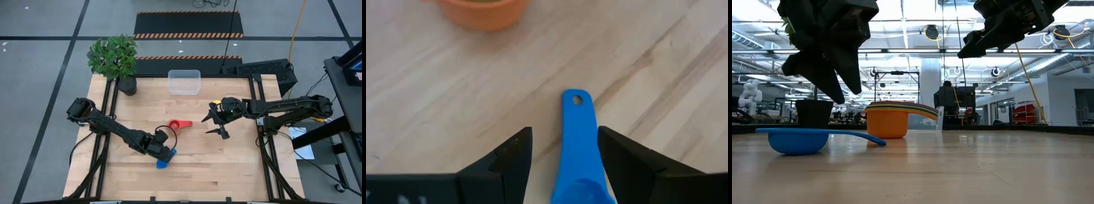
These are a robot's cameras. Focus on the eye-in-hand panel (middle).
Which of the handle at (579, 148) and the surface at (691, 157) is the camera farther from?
surface at (691, 157)
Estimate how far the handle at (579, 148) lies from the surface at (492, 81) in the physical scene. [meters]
0.097
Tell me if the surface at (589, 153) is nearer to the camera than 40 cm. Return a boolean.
True
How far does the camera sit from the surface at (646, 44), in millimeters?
201
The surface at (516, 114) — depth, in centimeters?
16.6
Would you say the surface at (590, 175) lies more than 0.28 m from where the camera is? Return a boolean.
False
